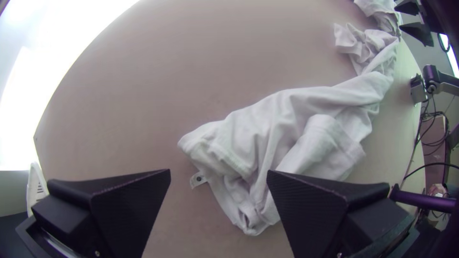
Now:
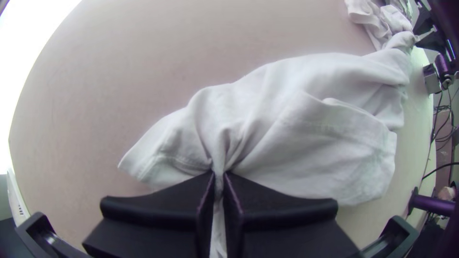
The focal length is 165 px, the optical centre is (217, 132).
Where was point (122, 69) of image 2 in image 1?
[172, 91]
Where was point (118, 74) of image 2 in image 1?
[169, 95]
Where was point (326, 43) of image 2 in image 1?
[312, 75]
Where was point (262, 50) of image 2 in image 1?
[266, 84]
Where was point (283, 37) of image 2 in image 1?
[281, 74]
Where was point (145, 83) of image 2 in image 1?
[192, 103]
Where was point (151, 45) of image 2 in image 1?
[193, 76]
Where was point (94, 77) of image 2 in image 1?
[148, 94]
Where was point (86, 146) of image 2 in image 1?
[142, 144]
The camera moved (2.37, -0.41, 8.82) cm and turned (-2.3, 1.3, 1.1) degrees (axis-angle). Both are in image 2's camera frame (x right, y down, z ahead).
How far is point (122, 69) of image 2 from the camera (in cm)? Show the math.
Same point in image 1: (172, 91)
Lens distortion: too large to triangulate
Estimated depth: about 13.7 cm
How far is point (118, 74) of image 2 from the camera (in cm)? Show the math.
Same point in image 1: (169, 95)
Lens distortion: too large to triangulate
Estimated depth: about 13.6 cm
